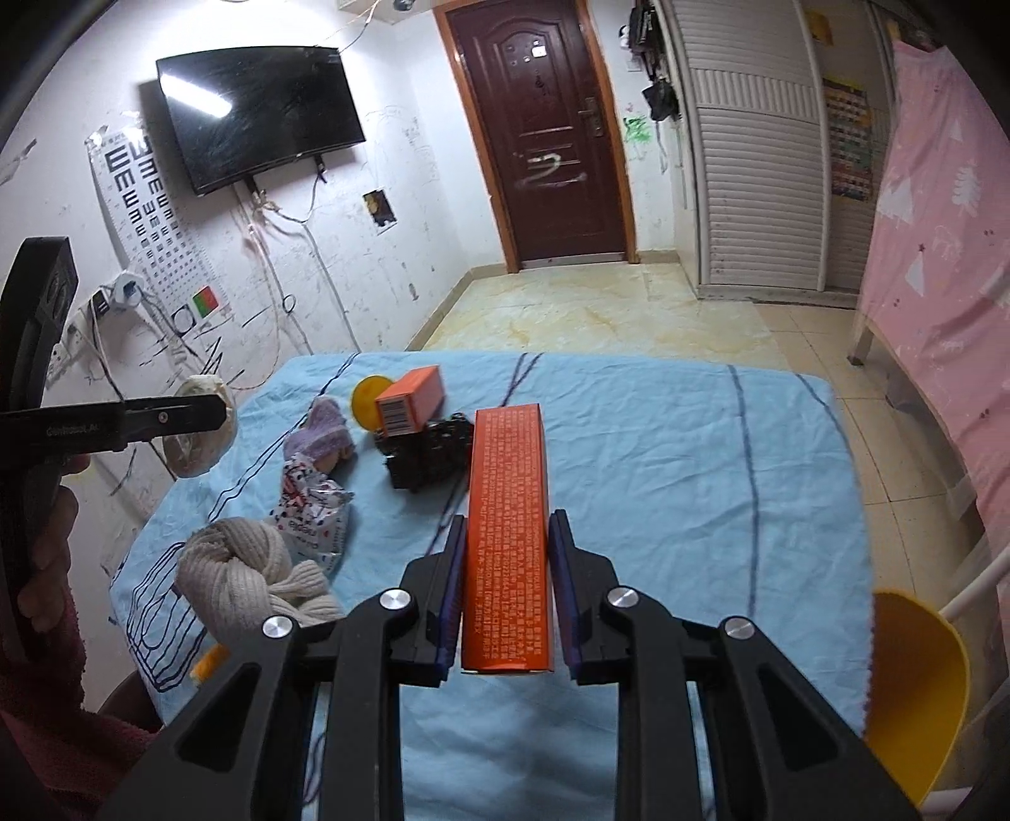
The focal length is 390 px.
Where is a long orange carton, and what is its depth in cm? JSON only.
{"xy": [508, 537], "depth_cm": 10.9}
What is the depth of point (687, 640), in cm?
6.6
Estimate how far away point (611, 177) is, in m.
1.993
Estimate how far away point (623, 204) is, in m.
2.067
